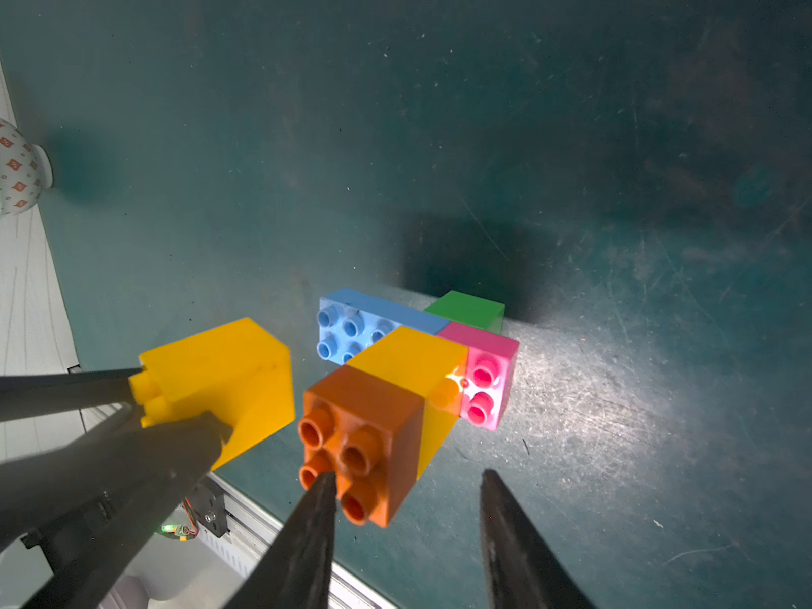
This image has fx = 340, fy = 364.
How much is the width of the orange cube? Looks like 3.5 centimeters.
please estimate depth for the yellow brick at (222, 371) 11.0 centimeters.
Need to know the nearer one: the pink brick at (493, 351) or the long blue brick at (357, 318). The pink brick is in front.
